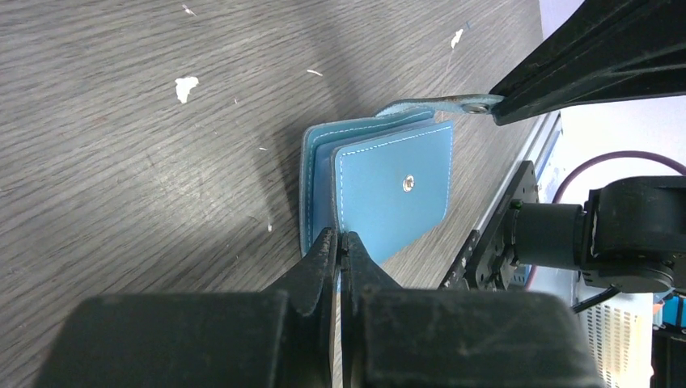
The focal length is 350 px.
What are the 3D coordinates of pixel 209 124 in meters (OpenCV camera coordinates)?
(-0.049, -0.027, 0.129)

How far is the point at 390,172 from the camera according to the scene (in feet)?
0.527

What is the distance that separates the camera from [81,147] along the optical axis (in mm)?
100

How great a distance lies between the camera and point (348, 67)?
0.184 metres

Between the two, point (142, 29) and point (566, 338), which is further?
point (142, 29)

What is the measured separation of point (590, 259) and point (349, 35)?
271 millimetres

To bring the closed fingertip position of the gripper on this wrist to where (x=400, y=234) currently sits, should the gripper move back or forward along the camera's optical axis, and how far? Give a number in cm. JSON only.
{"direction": "forward", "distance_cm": 3.0}

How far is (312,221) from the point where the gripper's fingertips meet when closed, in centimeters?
1.4

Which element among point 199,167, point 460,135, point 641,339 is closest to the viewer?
point 199,167

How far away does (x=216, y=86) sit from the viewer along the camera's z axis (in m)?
0.130

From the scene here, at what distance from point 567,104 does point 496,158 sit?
9.10 inches

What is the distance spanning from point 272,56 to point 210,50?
0.092 feet

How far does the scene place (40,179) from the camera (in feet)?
0.307

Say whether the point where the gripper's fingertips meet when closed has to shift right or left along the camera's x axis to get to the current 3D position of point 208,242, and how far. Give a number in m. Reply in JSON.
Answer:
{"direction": "left", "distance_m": 0.047}

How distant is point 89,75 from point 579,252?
35.5cm

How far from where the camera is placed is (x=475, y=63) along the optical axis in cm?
30.7

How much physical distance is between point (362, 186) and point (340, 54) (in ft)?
0.250

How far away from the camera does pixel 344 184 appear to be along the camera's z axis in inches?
5.49

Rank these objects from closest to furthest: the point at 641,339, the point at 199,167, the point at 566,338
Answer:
the point at 566,338
the point at 199,167
the point at 641,339

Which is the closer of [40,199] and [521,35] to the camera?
[40,199]

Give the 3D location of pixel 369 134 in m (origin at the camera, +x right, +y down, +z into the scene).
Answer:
(0.012, -0.028, 0.161)

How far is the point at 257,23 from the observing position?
143 millimetres

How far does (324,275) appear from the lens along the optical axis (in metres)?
0.094

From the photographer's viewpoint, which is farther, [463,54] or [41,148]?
[463,54]

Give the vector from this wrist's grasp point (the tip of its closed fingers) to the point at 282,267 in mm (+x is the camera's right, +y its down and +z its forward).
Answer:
(-24, 13, 5)

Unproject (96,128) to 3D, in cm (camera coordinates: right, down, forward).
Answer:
(-7.3, -2.0, 10.3)

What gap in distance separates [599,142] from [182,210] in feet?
2.100
